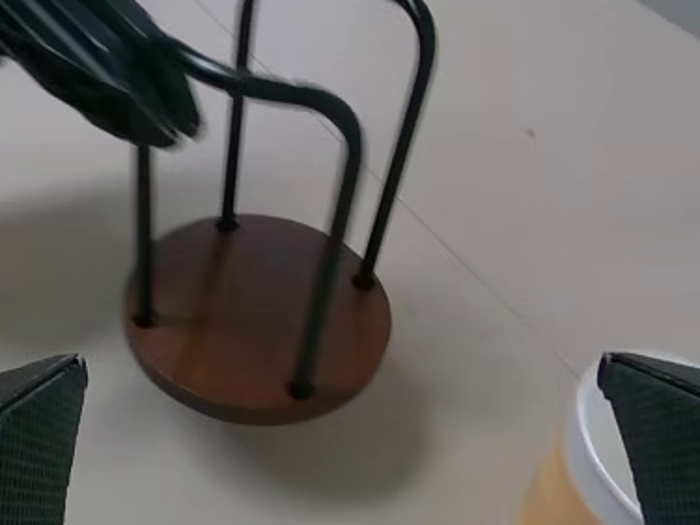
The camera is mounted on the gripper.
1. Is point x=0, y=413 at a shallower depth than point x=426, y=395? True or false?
True.
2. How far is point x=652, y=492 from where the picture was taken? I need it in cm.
9.4 centimetres.
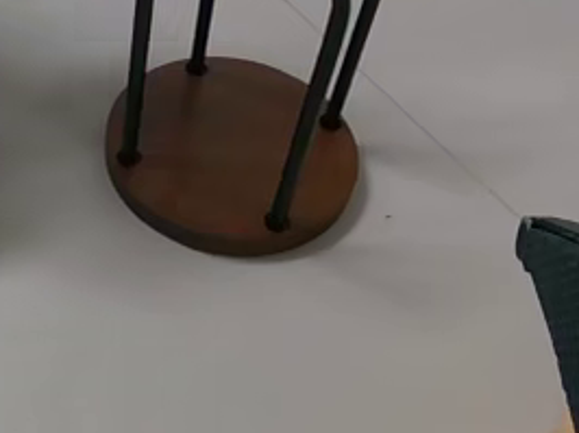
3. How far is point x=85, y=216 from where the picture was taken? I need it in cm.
31.3 centimetres.
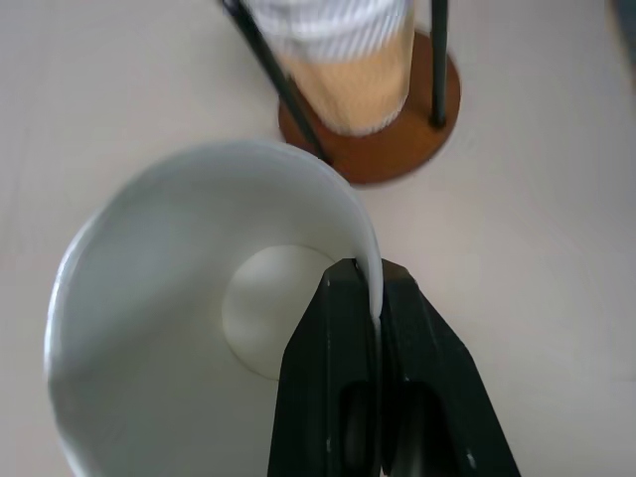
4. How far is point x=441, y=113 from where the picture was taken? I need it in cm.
18.5 centimetres.
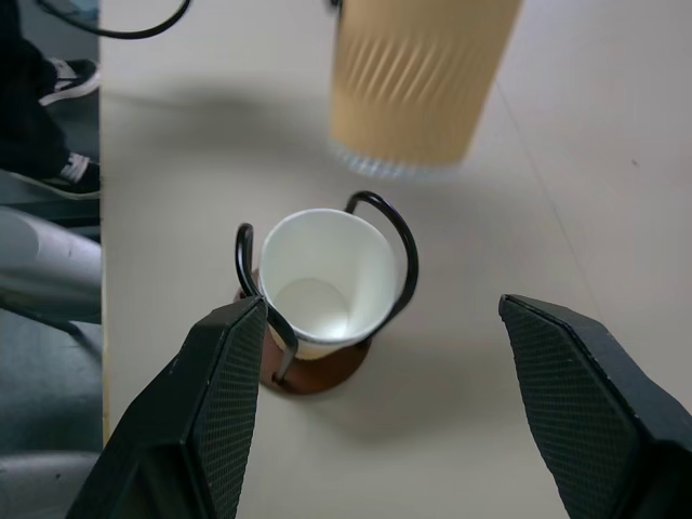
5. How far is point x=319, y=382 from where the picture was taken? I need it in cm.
29.1 centimetres.
